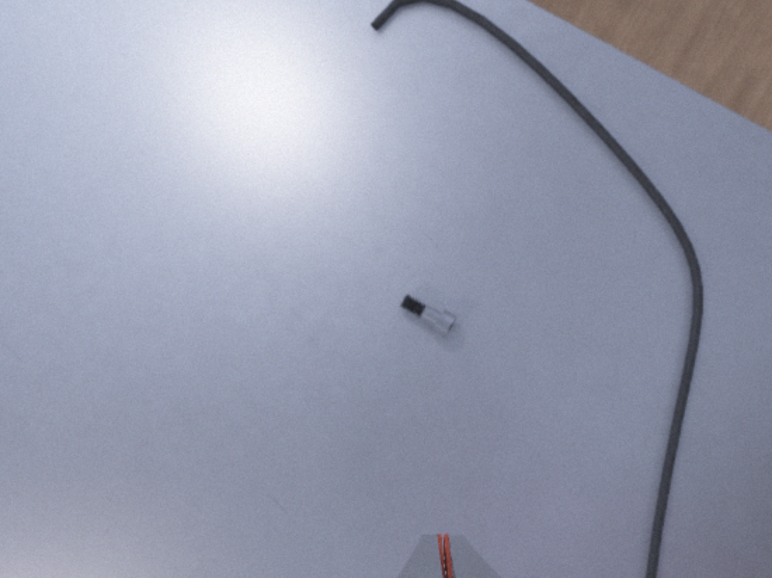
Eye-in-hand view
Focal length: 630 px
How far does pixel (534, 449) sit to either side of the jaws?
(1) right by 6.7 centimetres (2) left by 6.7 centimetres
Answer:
1
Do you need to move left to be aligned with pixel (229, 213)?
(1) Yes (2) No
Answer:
1
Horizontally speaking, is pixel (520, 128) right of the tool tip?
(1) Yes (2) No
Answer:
1
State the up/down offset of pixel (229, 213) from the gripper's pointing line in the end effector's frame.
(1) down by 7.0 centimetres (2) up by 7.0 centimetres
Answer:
2
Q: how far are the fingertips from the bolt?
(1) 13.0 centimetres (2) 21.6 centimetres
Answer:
2
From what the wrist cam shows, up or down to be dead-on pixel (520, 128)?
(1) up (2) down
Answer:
1
